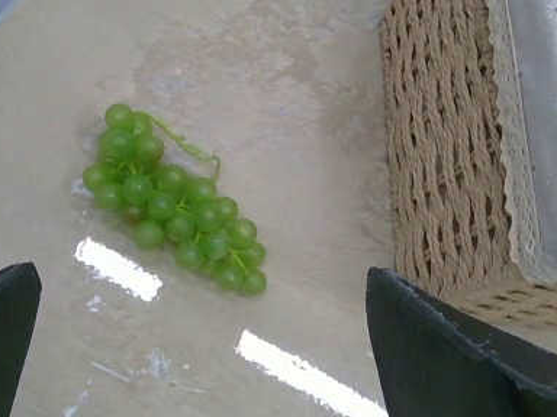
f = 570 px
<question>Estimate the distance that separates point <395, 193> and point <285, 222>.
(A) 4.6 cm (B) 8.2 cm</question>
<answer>B</answer>
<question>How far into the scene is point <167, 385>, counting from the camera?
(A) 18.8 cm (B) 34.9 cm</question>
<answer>B</answer>
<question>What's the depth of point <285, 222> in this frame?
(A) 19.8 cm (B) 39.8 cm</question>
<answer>B</answer>
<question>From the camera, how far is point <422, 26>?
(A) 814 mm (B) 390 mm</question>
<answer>B</answer>
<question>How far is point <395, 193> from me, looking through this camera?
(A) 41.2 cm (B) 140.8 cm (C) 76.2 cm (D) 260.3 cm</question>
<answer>A</answer>
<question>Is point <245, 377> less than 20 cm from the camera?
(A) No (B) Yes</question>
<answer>A</answer>
